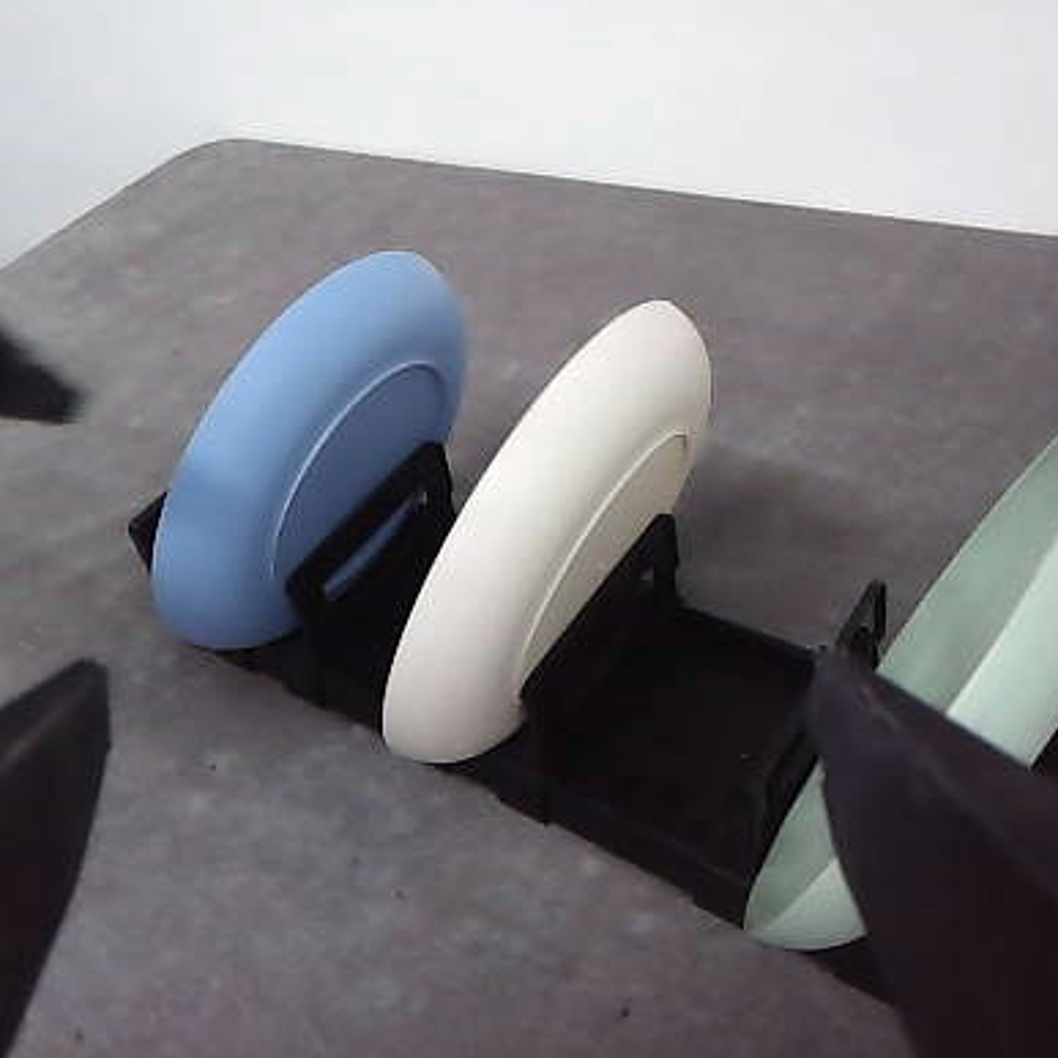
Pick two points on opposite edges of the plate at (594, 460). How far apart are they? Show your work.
Real size ≈ 18.9 cm
Edge pixels: (395, 750), (691, 327)
Size in the image = √((691 - 395)² + (750 - 327)²) = 516 px
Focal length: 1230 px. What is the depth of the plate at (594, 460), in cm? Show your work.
Depth = focal length × real size / size in the image = 1230 × 18.9 / 516 = 45.1 cm
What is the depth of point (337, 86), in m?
1.035
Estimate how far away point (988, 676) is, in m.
0.299
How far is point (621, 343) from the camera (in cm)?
43.2
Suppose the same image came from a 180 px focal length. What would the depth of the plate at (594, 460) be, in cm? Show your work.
Depth = focal length × real size / size in the image = 180 × 18.9 / 516 = 6.6 cm
